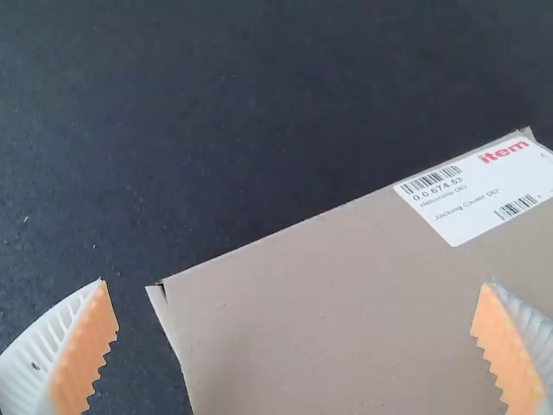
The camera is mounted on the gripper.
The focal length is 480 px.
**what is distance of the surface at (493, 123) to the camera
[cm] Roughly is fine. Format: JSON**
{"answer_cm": 29}

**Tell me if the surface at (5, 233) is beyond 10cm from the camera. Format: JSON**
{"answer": true}

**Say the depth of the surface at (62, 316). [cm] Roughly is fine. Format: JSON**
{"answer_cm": 10}

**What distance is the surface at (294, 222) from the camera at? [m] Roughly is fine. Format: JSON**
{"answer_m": 0.27}

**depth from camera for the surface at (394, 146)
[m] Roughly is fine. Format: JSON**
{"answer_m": 0.28}

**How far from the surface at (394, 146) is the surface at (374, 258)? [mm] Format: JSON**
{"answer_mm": 128}

